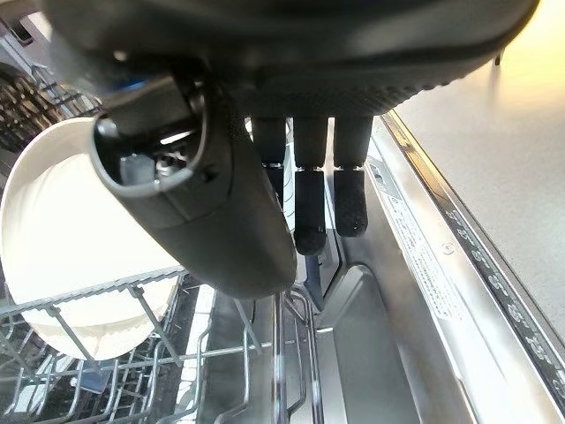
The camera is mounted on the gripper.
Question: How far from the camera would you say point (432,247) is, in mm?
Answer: 175

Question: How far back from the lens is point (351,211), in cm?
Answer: 13.3

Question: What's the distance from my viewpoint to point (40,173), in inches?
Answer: 9.4

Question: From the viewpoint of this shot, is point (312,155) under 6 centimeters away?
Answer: no

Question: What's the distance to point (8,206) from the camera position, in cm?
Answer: 22.4

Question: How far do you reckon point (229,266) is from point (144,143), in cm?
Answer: 3.5

